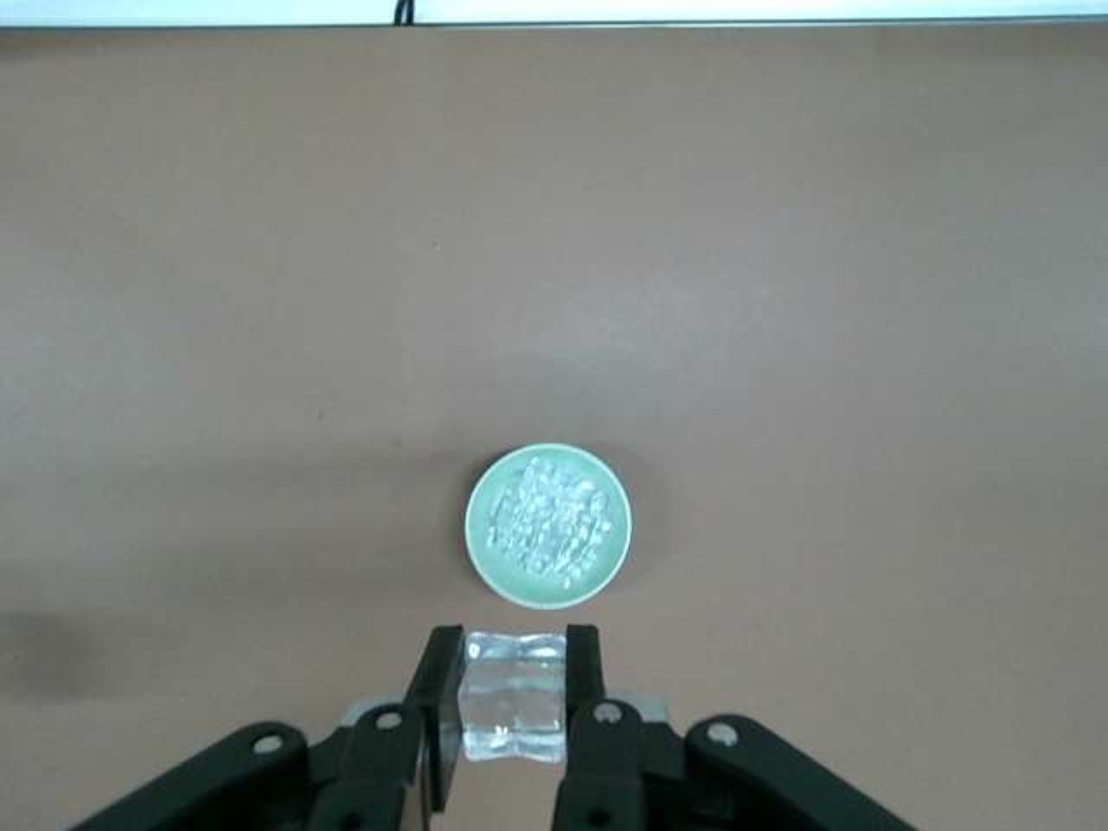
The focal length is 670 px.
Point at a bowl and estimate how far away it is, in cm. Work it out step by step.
Position in the image: (478, 521)
Endpoints: (464, 526), (631, 526)
Span in the image = 631 − 464 = 167 px
True span ≈ 13.7 cm
Distance from the camera = focal length × true span ÷ span in the image = 670 × 13.7 ÷ 167 = 55.0 cm
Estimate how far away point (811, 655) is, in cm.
61.2
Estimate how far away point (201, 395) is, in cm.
57.4
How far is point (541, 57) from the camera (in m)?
0.574
